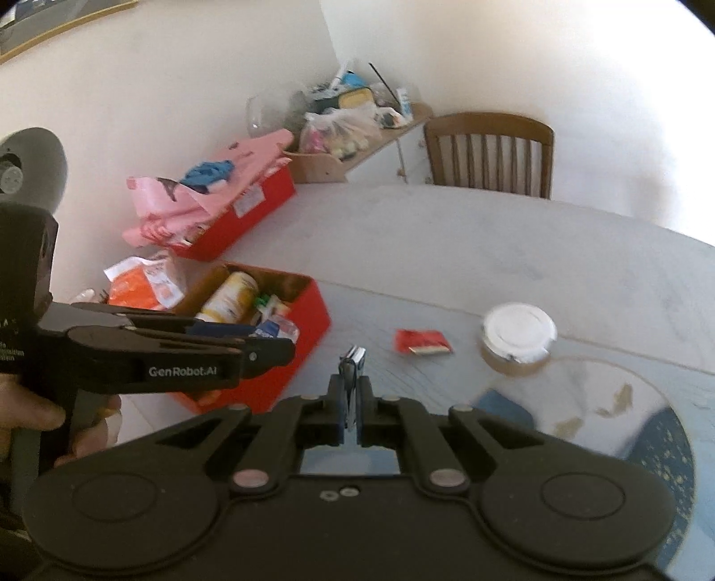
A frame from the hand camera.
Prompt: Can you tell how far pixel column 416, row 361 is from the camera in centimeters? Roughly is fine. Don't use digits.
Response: Thirty-two centimetres

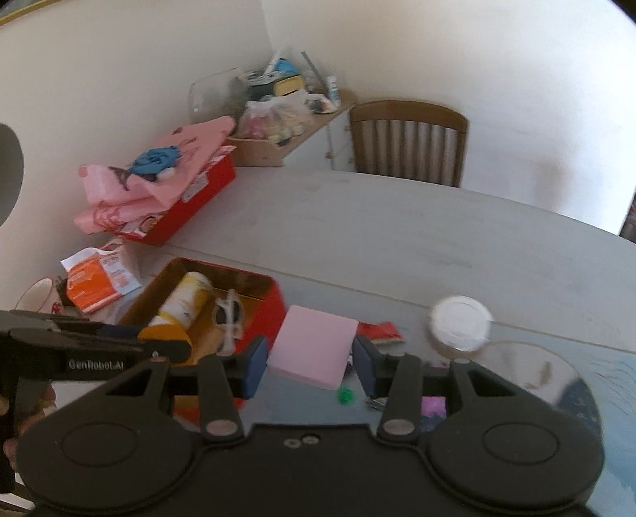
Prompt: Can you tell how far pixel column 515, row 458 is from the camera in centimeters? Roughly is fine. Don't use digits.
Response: Four centimetres

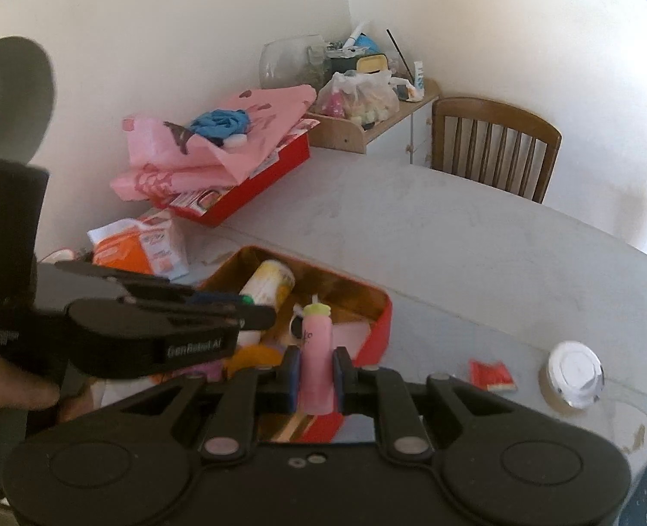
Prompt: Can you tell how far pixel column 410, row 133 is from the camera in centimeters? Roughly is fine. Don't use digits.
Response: Eighty-six centimetres

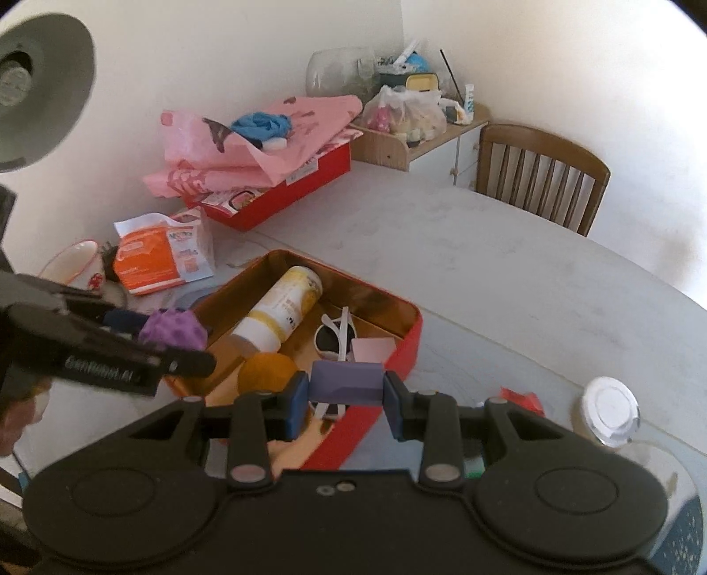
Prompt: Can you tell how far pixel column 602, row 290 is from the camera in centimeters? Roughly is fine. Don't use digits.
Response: Thirty-six centimetres

